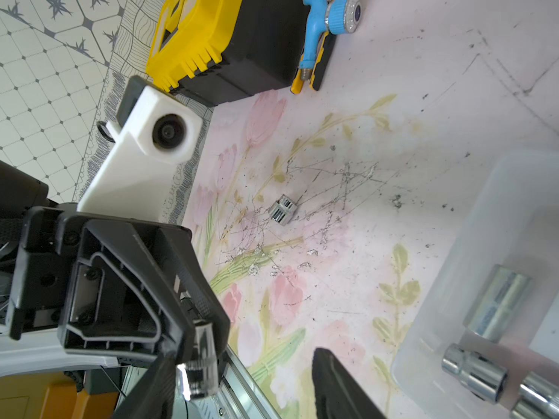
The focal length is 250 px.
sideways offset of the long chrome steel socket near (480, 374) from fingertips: right 15.3cm
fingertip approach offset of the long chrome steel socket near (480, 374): 4.3cm
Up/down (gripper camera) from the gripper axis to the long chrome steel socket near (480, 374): down
